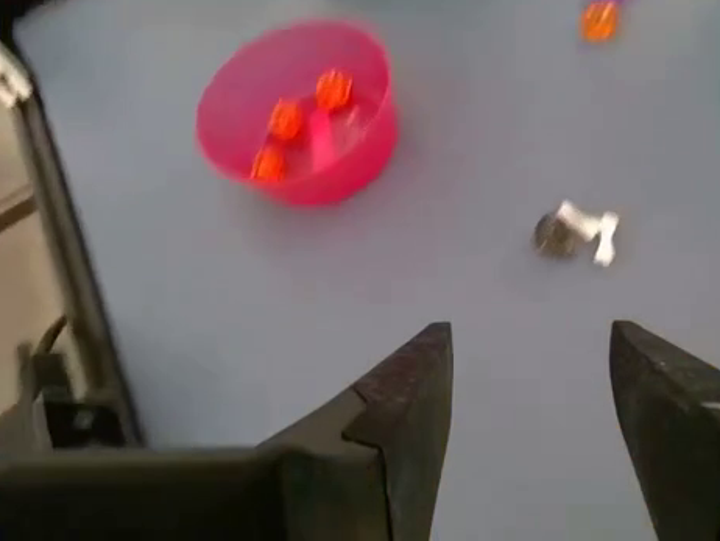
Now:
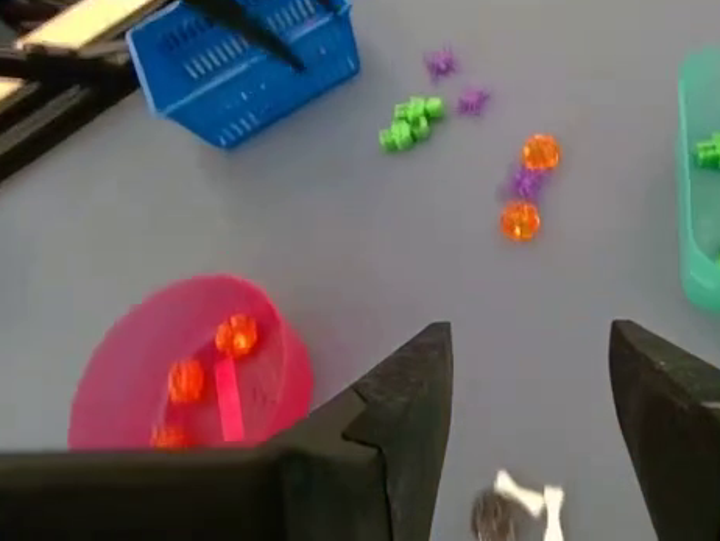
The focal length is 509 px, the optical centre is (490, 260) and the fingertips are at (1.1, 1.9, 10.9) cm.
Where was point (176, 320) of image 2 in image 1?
[301, 56]
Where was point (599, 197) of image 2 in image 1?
[676, 6]
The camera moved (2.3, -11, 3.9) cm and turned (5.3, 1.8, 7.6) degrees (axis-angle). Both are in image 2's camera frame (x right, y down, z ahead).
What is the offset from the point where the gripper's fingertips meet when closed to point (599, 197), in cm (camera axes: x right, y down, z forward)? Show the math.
Match in image 1: (676, 6)
Lens distortion: small
With the camera's turn undone = (676, 6) rotated by (-5.3, -1.8, -7.6) degrees = (621, 45)
Parallax in y = 45 − 197 = -152 px
Pixels from centre = 45 − 260 = -215 px
Depth = (focal length × move down − pixels from centre × move ahead) ÷ parallax = (509 × (-11) − (-215) × 3.9) ÷ (-152) = (-5599 − (-838.5)) ÷ (-152) = -4760.5 ÷ (-152) = 31.3 cm
Right of the camera = (x − centre x) × depth ÷ focal length = (599 − 490) × 31.3 ÷ 509 = 6.7 cm
Down from the camera = (y − centre y) × depth ÷ focal length = (197 − 260) × 31.3 ÷ 509 = -3.9 cm
From the fingertips = (right, down, depth) − fingertips = (6.7, -3.9, 31.3) − (1.1, 1.9, 10.9) = (5.6, -5.8, 20.4) cm
Between the fingers? no
